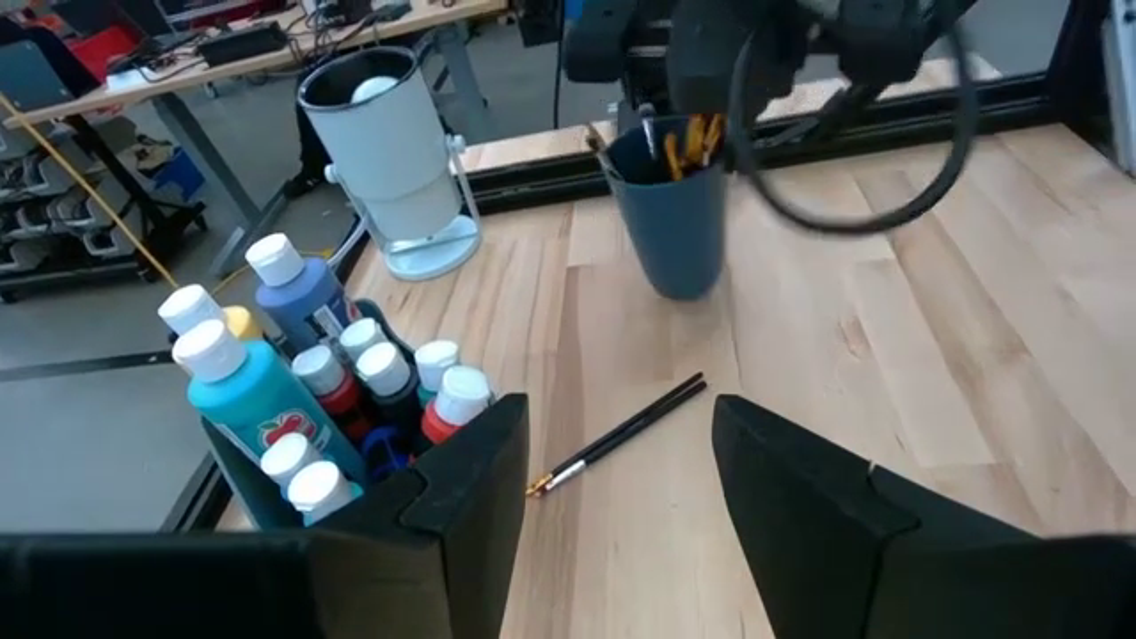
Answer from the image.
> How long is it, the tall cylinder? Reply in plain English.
The maximum extent of the tall cylinder is roughly 0.218 metres.
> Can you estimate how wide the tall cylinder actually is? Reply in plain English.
The real-world width of the tall cylinder is close to 0.107 metres.
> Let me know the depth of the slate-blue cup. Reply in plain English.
Along the camera's viewing axis, the slate-blue cup is 0.390 metres out.
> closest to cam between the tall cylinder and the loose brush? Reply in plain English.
Of the tall cylinder and the loose brush, the camera is closer to the loose brush.
